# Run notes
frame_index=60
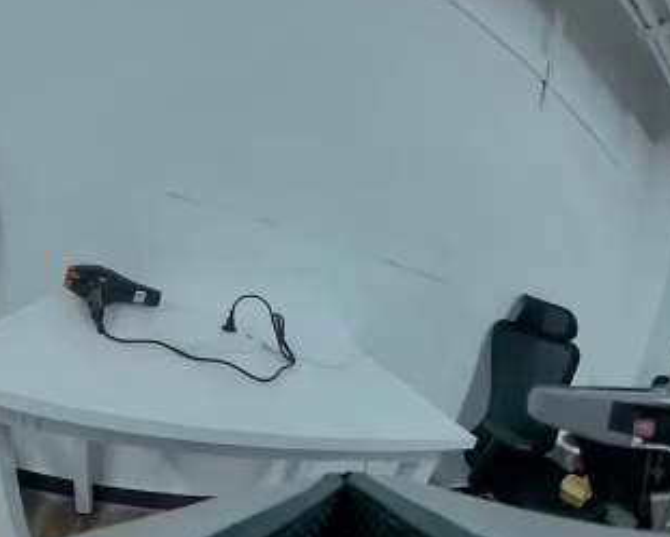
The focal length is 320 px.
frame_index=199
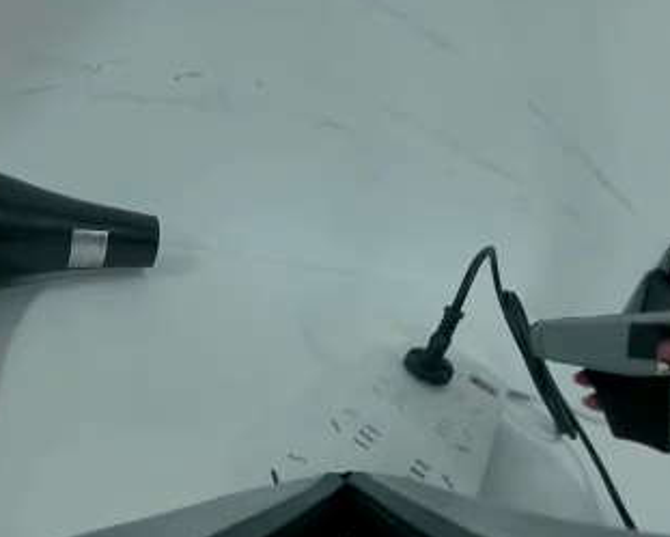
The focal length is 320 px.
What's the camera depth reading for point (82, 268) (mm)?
Approximately 223 mm.
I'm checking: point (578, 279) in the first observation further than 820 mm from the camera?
Yes
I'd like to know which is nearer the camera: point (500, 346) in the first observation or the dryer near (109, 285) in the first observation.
The closer one is the dryer near (109, 285) in the first observation.
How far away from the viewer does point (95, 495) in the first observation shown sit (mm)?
I'd say 829 mm.
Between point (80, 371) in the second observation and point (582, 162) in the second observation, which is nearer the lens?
Closer: point (80, 371) in the second observation
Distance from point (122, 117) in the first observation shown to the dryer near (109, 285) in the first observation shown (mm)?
Around 481 mm, point to point.
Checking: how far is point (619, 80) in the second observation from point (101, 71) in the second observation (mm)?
Looks like 793 mm.
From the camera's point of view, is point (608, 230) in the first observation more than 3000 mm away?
No
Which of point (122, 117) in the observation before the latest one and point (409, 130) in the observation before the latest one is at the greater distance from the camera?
My answer is point (409, 130) in the observation before the latest one.
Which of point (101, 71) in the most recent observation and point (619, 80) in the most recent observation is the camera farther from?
Looks like point (619, 80) in the most recent observation.
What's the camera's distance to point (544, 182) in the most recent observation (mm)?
492 mm, roughly.
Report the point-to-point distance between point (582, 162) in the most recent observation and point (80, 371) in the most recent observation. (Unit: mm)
741 mm
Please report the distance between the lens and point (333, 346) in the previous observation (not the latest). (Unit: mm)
Approximately 976 mm.
